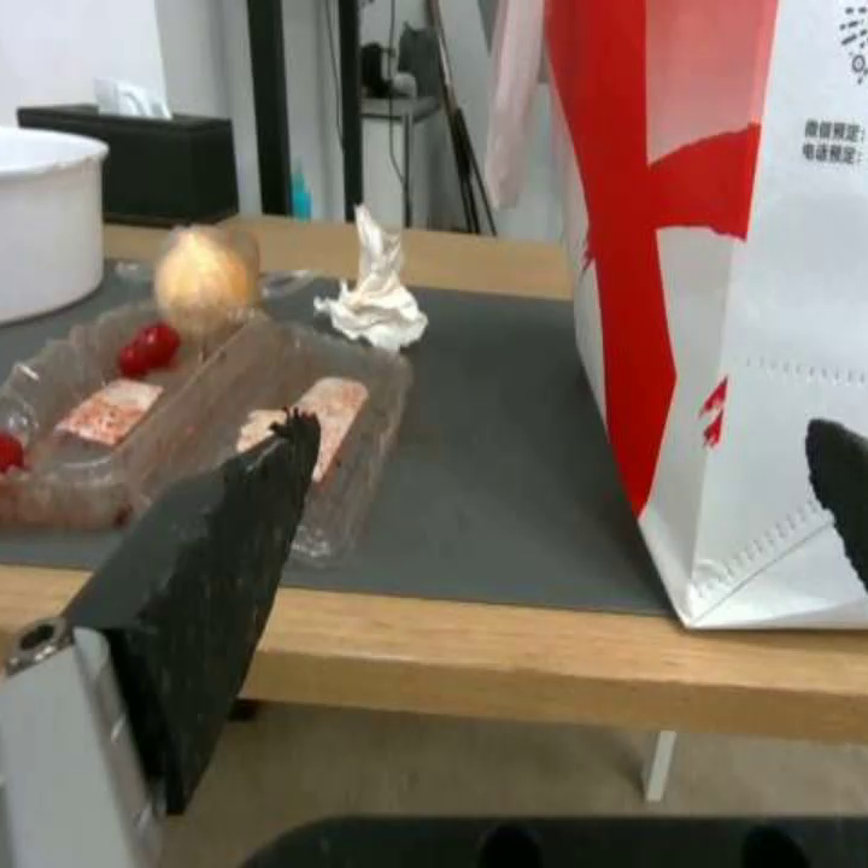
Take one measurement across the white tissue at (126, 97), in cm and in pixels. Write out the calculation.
True size ≈ 9.7 cm
Opposite edges: (95, 95), (164, 101)
Size in pixels = √((164 − 95)² + (101 − 95)²) = 69 px
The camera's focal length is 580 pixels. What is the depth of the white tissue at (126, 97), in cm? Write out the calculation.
Distance = focal length × true size ÷ size in pixels = 580 × 9.7 ÷ 69 = 81.5 cm
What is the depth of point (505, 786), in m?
1.11
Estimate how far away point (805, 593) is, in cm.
27.5
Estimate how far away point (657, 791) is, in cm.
113.9
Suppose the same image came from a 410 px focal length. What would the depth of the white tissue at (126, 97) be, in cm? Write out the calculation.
Distance = focal length × true size ÷ size in pixels = 410 × 9.7 ÷ 69 = 57.6 cm
